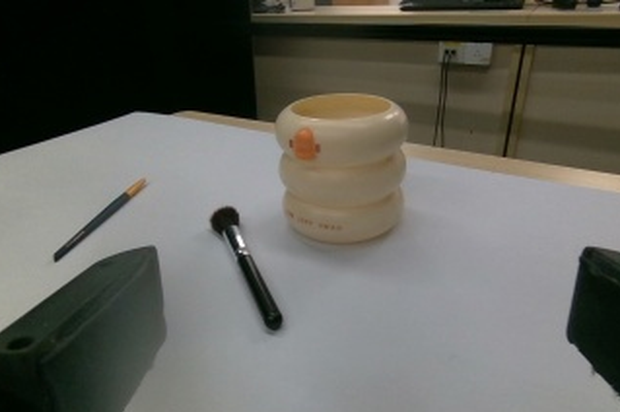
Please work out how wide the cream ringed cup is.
95 mm
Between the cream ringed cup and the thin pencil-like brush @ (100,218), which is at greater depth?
the thin pencil-like brush
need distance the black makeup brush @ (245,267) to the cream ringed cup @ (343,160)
102 mm
